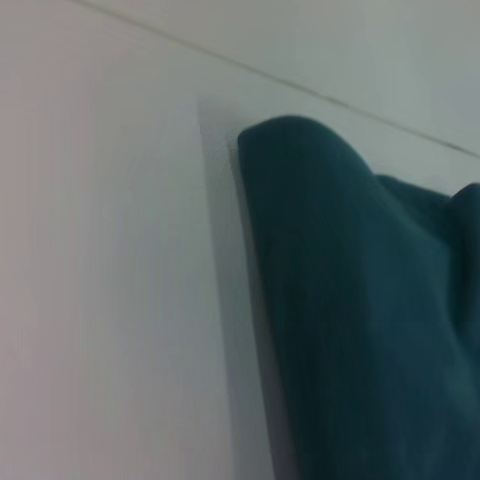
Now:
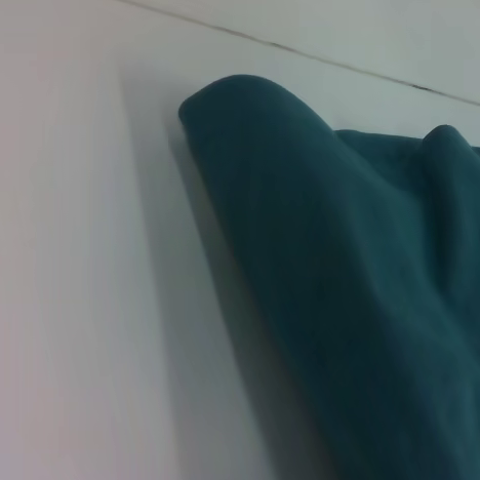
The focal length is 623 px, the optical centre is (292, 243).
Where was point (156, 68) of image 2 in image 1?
[233, 112]
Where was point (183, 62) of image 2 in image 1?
[255, 108]
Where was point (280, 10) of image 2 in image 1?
[336, 68]
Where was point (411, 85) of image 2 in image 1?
[445, 144]
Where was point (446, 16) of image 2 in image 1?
[477, 83]
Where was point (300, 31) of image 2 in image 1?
[352, 87]
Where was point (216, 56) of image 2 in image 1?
[283, 106]
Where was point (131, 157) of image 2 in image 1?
[212, 191]
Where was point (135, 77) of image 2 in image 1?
[217, 119]
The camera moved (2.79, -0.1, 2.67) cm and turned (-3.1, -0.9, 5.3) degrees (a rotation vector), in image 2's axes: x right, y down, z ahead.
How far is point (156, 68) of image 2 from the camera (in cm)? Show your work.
In image 1: (233, 112)
Lens distortion: small
Without the rotation = (233, 112) rotated by (3.1, 0.9, -5.3) degrees = (229, 82)
Parallax in x = 229 - 156 = 73 px
Pixels from centre = 229 - 292 = -63 px
Depth = (focal length * move right - pixels from centre * move ahead) / parallax = (623 * 2.79 - (-63) * 2.67) / 73 = (1738.17 - (-168.21)) / 73 = 1906.38 / 73 = 26.1 cm
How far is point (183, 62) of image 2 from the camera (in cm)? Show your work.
In image 1: (255, 108)
Lens distortion: small
Without the rotation = (255, 108) rotated by (3.1, 0.9, -5.3) degrees = (250, 76)
Parallax in x = 250 - 183 = 67 px
Pixels from centre = 250 - 292 = -42 px
Depth = (focal length * move right - pixels from centre * move ahead) / parallax = (623 * 2.79 - (-42) * 2.67) / 67 = (1738.17 - (-112.14)) / 67 = 1850.31 / 67 = 27.6 cm
